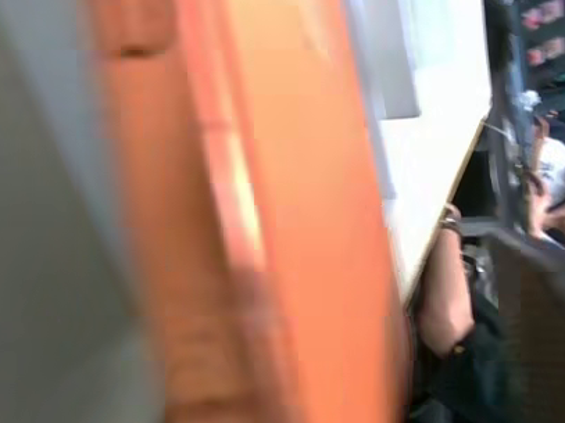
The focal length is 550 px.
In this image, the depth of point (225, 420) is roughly 5.9 cm.
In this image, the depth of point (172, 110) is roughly 5.4 cm.
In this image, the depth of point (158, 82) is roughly 5.4 cm.
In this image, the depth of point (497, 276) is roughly 9.6 cm.
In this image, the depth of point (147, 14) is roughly 5.3 cm.
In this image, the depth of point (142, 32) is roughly 5.3 cm.
